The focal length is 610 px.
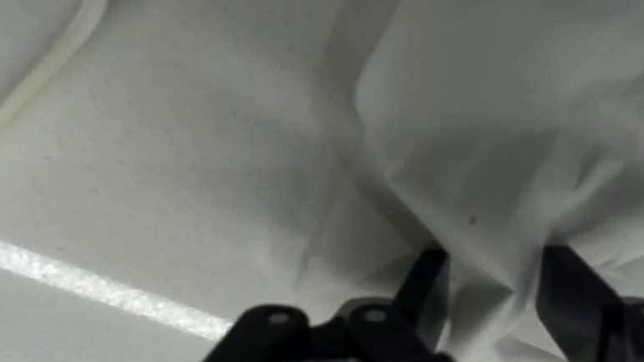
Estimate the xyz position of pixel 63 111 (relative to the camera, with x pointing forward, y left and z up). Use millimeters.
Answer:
(151, 60, 16)

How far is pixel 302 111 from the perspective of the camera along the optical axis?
15.2 centimetres

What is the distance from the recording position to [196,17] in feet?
0.48

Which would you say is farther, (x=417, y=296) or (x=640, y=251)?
(x=640, y=251)

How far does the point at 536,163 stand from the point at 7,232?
13.3 cm

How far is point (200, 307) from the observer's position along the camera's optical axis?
0.16 metres

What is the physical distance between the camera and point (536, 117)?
0.15 m

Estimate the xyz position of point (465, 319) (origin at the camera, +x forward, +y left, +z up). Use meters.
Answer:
(0.120, -0.029, -0.028)

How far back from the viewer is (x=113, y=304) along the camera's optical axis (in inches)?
6.43

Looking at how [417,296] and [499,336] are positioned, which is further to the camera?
[499,336]

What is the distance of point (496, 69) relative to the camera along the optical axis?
0.486 ft

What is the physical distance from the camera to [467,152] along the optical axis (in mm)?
153

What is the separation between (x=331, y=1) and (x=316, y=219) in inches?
2.11

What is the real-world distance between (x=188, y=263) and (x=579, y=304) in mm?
96

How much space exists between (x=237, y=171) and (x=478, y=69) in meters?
0.07

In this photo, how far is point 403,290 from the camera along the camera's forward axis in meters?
0.14

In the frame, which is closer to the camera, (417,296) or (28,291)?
(417,296)

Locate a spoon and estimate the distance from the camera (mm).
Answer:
(54, 60), 145 mm

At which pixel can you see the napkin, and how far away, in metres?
(582, 100), 0.150 metres
